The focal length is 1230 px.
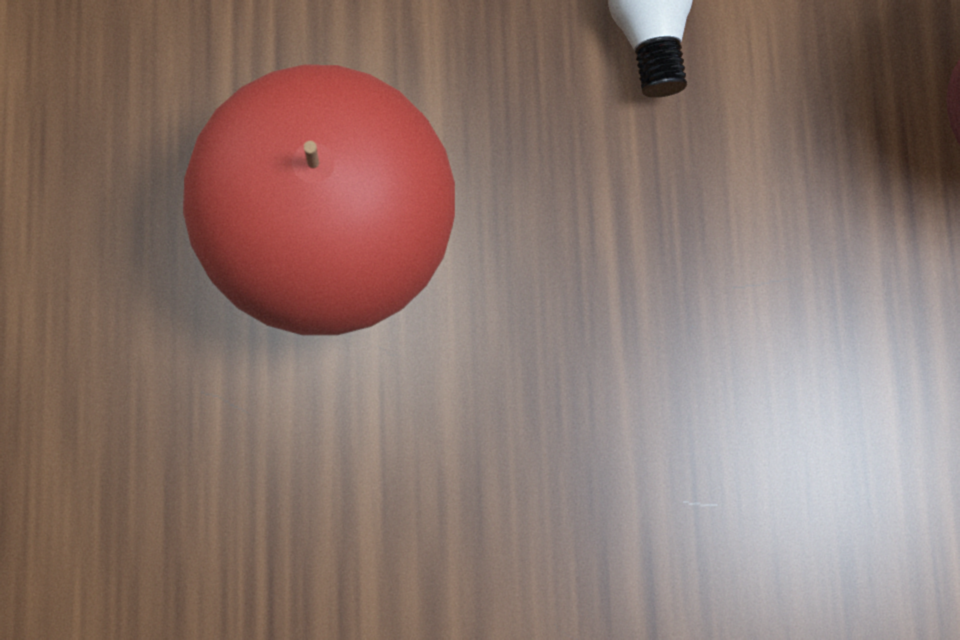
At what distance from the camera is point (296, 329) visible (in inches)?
10.78

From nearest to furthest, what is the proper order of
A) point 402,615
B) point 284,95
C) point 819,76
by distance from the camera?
point 284,95, point 402,615, point 819,76

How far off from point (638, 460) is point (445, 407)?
5.0cm

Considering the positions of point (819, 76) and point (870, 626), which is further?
point (819, 76)

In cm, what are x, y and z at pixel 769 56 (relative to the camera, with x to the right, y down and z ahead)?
(7.7, -7.0, 32.8)

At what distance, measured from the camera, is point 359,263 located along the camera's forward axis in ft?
0.849

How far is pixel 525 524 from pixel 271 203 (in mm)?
103

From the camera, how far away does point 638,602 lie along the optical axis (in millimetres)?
298

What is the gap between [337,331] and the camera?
10.86 inches

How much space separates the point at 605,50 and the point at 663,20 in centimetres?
2.2

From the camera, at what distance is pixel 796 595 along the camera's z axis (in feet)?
0.989

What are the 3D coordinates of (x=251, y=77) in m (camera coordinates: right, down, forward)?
(-0.059, -0.062, 0.317)

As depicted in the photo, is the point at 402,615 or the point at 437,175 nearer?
the point at 437,175

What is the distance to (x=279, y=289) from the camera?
0.261m

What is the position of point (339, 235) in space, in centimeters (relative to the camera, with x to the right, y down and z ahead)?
(-2.9, -1.8, 25.5)

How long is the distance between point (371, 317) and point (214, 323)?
0.052 meters

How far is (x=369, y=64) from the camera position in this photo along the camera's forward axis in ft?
1.048

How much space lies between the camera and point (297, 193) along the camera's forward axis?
25.4 cm

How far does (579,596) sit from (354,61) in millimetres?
147

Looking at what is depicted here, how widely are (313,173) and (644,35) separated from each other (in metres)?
0.103

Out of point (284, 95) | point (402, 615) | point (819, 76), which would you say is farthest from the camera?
point (819, 76)

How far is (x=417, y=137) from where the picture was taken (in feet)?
0.874
